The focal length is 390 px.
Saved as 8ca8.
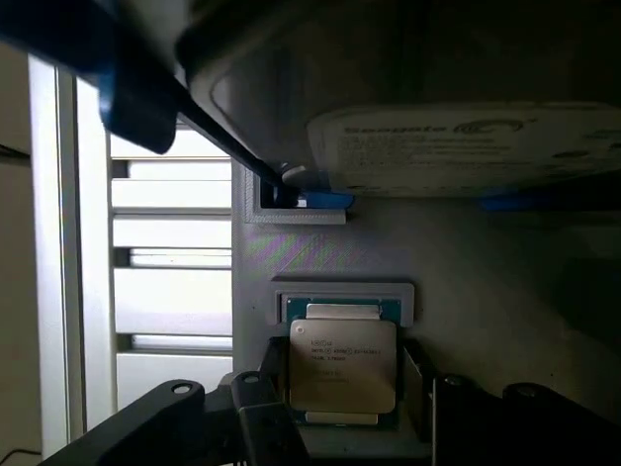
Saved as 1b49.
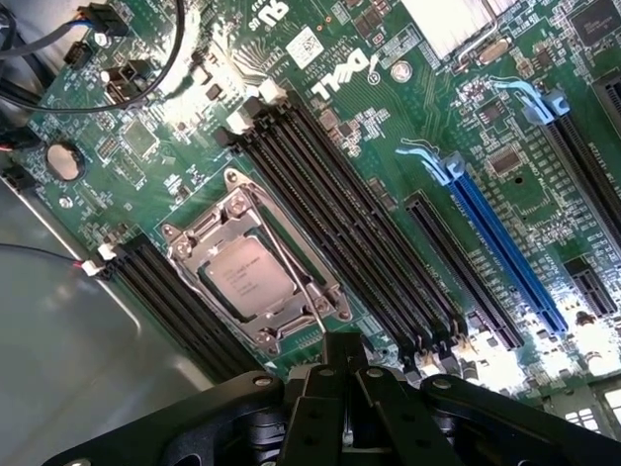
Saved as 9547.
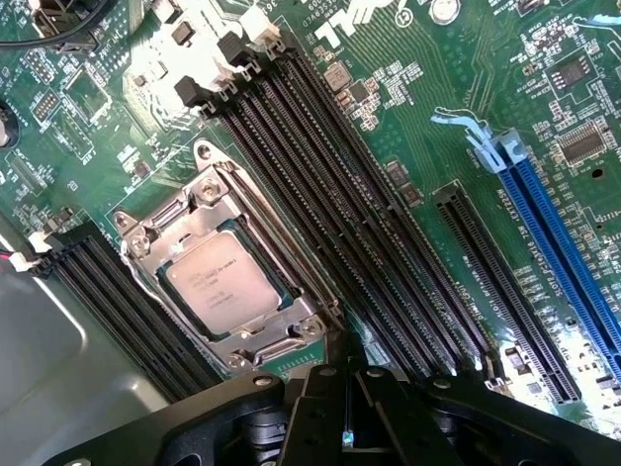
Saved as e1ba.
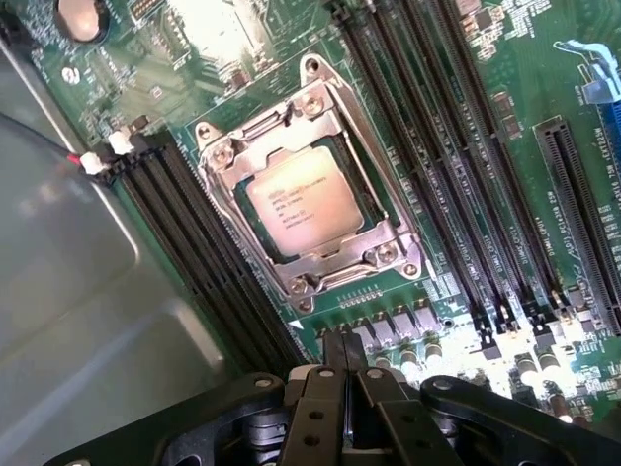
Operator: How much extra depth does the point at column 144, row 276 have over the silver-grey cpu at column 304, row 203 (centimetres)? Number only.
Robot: 3.3
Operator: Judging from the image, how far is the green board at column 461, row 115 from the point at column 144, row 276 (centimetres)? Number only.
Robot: 16.6
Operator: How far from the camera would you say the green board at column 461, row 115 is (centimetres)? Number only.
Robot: 14.4
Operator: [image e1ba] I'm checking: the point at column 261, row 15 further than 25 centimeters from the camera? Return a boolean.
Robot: false
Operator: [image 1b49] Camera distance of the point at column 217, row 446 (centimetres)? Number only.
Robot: 9.1
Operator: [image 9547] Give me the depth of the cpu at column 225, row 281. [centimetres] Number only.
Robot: 16.2
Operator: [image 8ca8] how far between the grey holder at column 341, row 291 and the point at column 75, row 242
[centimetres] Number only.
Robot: 12.2
